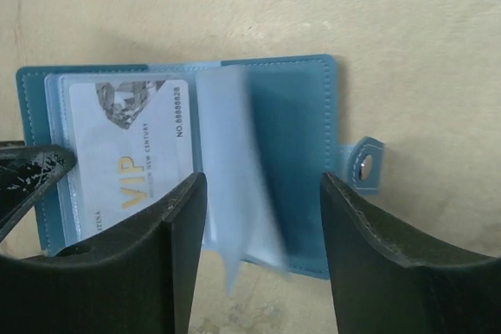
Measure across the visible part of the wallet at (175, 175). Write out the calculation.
True size ≈ 15.1 cm
Edges: (63, 180), (381, 166)
Size in pixels = √((381 - 63)² + (180 - 166)²) = 318 px
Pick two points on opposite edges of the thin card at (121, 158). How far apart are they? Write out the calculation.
True size ≈ 5.3 cm
Edges: (78, 160), (192, 156)
Size in pixels = √((192 - 78)² + (160 - 156)²) = 114 px
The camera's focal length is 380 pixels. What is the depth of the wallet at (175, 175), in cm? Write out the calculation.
Distance = focal length × true size / size in pixels = 380 × 15.1 / 318 = 18.0 cm
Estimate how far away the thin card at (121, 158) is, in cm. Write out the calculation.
Distance = focal length × true size / size in pixels = 380 × 5.3 / 114 = 17.7 cm
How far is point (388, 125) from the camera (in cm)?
16.4
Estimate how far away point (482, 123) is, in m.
0.149
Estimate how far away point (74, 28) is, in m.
0.227
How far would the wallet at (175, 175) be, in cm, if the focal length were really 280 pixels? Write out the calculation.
Distance = focal length × true size / size in pixels = 280 × 15.1 / 318 = 13.3 cm
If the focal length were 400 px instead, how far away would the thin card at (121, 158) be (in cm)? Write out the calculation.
Distance = focal length × true size / size in pixels = 400 × 5.3 / 114 = 18.6 cm
